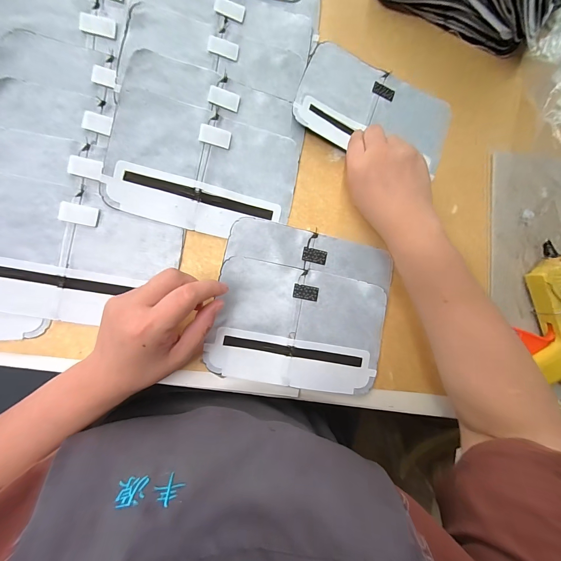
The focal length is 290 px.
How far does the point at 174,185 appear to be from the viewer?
0.307 metres

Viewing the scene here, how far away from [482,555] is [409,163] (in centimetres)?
30.9

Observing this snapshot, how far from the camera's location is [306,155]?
340 mm

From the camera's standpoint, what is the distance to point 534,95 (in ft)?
1.278

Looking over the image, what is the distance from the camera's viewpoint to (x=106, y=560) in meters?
0.144

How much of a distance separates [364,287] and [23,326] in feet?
1.162

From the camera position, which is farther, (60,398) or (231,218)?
(231,218)

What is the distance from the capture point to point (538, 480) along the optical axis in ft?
0.692

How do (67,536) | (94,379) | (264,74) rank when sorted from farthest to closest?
(264,74) → (94,379) → (67,536)

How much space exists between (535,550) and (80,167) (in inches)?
18.45

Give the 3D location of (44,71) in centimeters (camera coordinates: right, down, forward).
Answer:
(-23.9, -21.1, 28.9)

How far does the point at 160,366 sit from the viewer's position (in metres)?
0.240

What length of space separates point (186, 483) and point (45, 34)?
434 mm

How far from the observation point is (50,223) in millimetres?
281

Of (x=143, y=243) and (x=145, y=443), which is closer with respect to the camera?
(x=145, y=443)

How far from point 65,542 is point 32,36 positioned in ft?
1.408

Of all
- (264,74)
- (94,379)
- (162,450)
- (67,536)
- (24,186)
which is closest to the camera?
(67,536)

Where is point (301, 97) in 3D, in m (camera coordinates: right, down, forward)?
(0.024, -0.216, 0.337)

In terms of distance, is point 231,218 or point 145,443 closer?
point 145,443

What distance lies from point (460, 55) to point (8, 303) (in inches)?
23.94

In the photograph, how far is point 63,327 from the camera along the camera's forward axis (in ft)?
0.932

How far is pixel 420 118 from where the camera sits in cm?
36.8

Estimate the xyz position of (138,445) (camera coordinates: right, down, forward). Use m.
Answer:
(-0.099, 0.115, 0.200)
